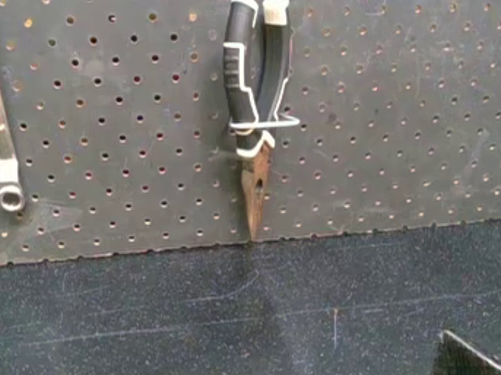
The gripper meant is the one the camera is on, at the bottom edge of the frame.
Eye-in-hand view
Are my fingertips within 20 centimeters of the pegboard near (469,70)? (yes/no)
no

